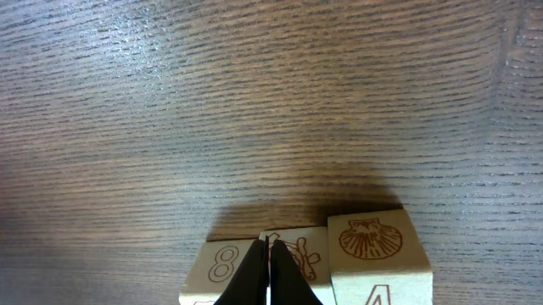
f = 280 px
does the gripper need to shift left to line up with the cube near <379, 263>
no

